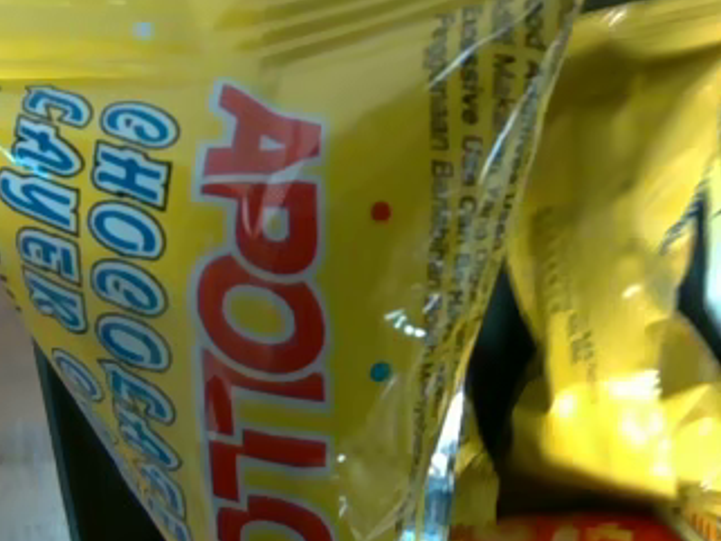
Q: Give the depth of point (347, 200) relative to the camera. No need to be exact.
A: 76 mm, roughly.
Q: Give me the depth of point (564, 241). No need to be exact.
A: Approximately 147 mm.
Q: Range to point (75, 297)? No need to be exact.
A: Somewhere near 77 mm.
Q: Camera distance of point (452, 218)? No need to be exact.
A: Around 79 mm.
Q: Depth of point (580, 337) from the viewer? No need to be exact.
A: The camera is 147 mm from point (580, 337).
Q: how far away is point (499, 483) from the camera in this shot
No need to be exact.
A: It's roughly 160 mm from the lens.
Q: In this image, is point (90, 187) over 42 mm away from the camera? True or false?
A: true
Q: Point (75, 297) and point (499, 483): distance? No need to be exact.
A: About 111 mm apart.
